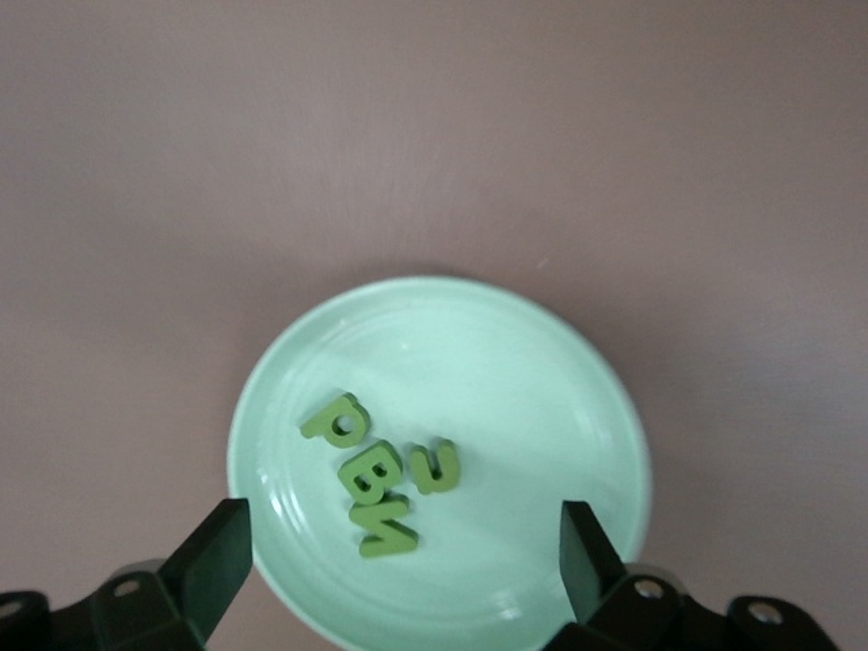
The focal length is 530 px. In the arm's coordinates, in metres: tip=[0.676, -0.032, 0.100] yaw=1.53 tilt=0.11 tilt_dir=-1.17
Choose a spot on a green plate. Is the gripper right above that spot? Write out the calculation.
Green plate: at (570, 380)
Spot straight below the gripper: (437, 428)
Offset right in the picture ~ 0.063 m
Offset up in the picture ~ 0.027 m
Picture right, in the arm's axes = (cos(yaw), sin(yaw)) = (cos(1.53), sin(1.53)) = (0.041, 0.999)
Picture up, in the arm's axes = (-sin(yaw), cos(yaw)) = (-0.999, 0.041)
Move = offset right * picture right + offset up * picture up = 0.063 * (0.041, 0.999) + 0.027 * (-0.999, 0.041) = (-0.024, 0.064) m
New position = tip + move = (0.676, -0.032) + (-0.024, 0.064) = (0.652, 0.032) m
Length of the move = sqrt((-0.024)**2 + 0.064**2) = 0.068 m
Lined up (within 0.02 m)? 0.068 >= 0.02, so no
